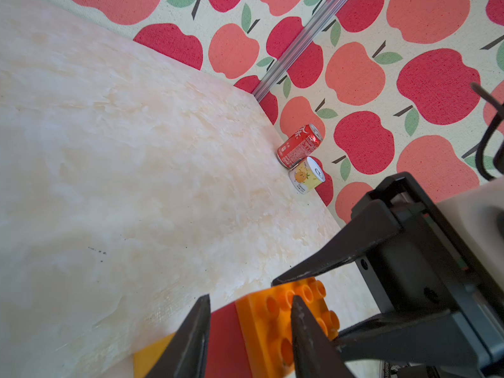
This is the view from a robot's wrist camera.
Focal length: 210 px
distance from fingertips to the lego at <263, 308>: 0.6 centimetres
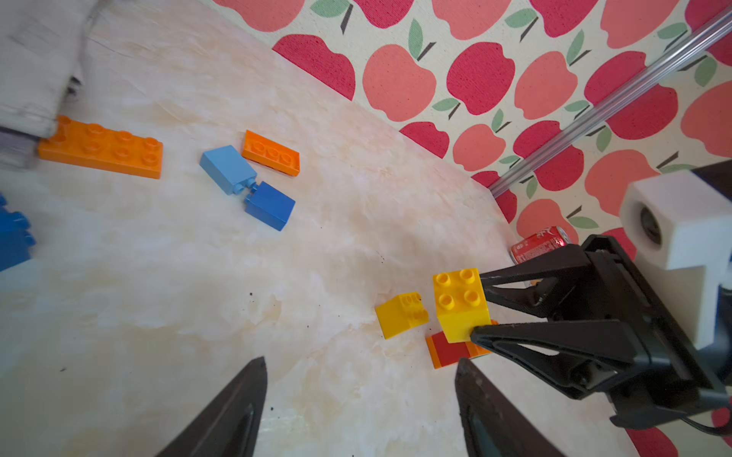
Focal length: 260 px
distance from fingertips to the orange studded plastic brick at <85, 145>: 23.5 centimetres
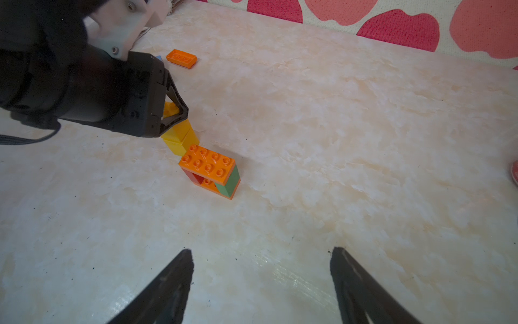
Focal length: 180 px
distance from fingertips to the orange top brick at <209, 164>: 14.4 centimetres
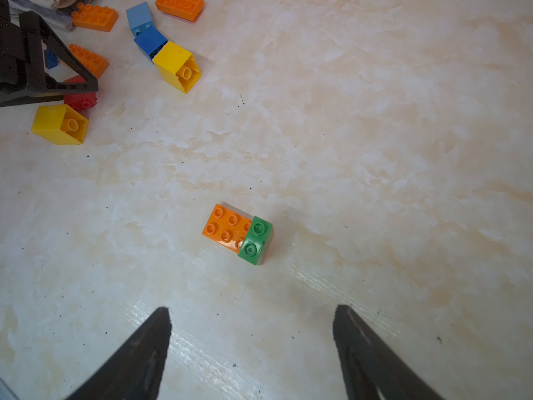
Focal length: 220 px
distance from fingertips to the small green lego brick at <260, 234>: 8.0 centimetres
